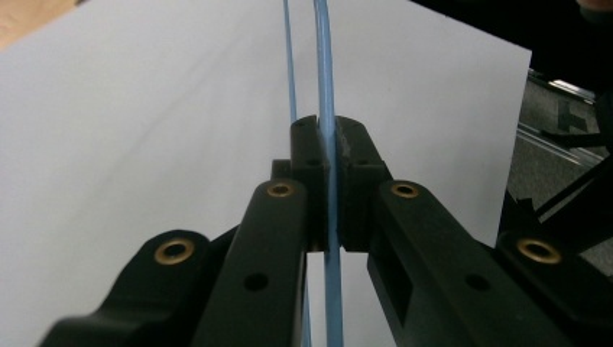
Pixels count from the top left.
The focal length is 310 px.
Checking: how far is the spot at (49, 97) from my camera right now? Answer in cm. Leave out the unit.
28.5
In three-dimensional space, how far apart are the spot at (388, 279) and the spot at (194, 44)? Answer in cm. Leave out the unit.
34.8
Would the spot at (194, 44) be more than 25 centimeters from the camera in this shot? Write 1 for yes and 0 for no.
1
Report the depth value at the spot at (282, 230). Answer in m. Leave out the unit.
0.066
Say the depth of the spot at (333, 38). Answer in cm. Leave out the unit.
38.6
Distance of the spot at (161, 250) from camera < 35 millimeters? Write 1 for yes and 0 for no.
0
